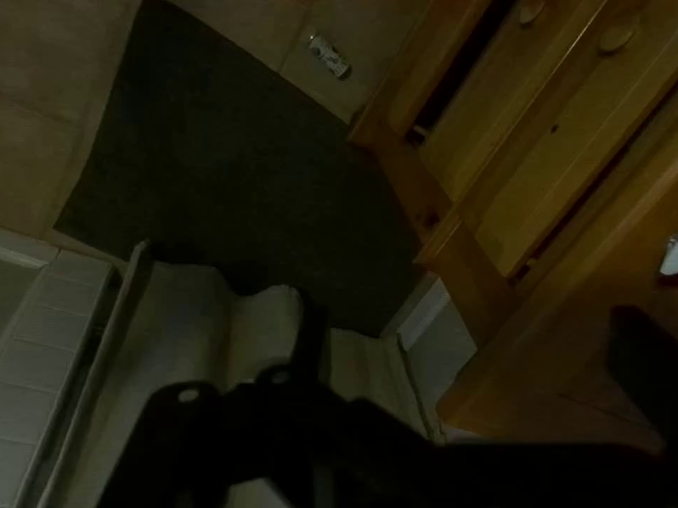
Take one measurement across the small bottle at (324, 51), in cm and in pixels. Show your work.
Actual size ~ 11.0 cm
Opposite edges: (310, 37), (348, 75)
Apparent size = sqrt((348 - 310)**2 + (75 - 37)**2) = 54 px
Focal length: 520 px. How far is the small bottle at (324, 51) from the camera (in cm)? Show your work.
Depth = focal length * actual size / apparent size = 520 * 11.0 / 54 = 105.9 cm
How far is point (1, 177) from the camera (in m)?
1.108
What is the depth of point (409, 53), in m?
0.996
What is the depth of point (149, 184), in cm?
117.4
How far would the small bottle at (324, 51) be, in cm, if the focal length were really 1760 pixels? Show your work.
Depth = focal length * actual size / apparent size = 1760 * 11.0 / 54 = 358.5 cm
